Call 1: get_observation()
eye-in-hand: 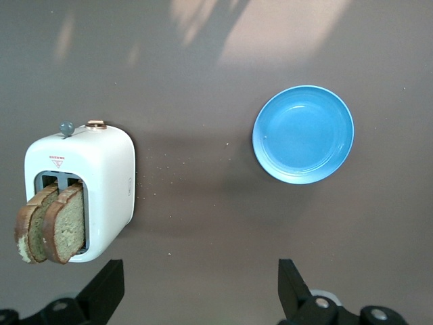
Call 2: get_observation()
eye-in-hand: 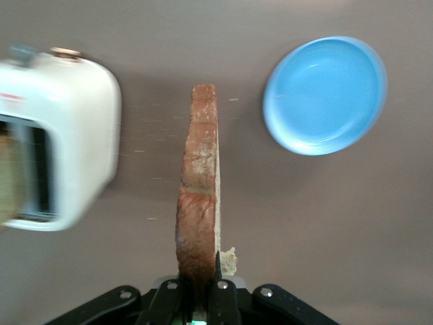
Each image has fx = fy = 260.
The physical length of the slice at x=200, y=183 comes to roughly 10.9 cm.
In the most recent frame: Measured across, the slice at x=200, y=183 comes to 1.8 cm.
